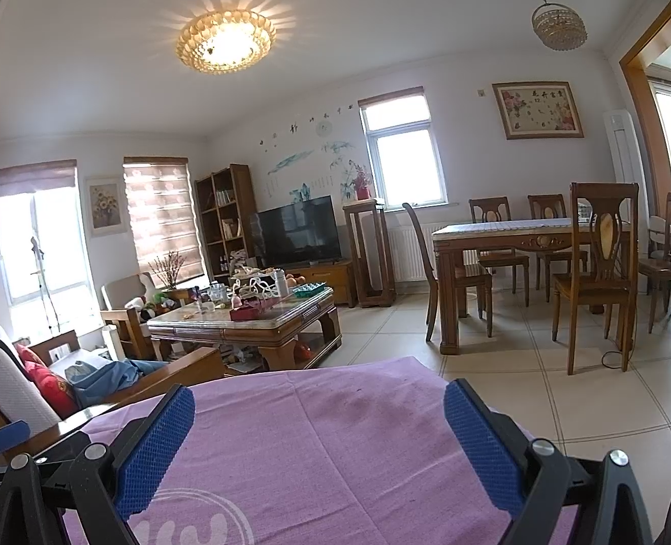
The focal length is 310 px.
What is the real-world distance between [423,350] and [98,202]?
366.1 cm

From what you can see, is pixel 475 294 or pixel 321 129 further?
pixel 321 129

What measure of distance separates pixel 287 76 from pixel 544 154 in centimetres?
278.4

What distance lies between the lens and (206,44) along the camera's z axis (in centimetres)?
163.2

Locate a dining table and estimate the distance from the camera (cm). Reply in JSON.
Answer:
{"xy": [504, 233], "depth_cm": 156.3}

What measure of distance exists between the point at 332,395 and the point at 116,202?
3849 mm

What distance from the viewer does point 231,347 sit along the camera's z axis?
1.964 meters

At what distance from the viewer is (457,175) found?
2924mm

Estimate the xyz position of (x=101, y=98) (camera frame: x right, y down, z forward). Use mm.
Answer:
(-2275, -1817, 2107)

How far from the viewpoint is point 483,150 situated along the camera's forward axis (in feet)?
9.011

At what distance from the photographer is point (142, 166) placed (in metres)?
3.352

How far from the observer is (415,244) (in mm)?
3204

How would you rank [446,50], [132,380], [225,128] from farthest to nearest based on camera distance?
1. [225,128]
2. [446,50]
3. [132,380]

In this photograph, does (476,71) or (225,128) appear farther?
(225,128)

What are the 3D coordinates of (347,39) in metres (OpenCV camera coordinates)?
(0.140, -2.173, 2.319)

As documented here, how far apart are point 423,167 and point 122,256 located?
353.4 cm

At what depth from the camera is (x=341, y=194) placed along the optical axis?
3518 millimetres

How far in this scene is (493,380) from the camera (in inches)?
55.61

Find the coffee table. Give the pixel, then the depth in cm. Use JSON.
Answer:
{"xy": [265, 332], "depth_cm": 165.8}
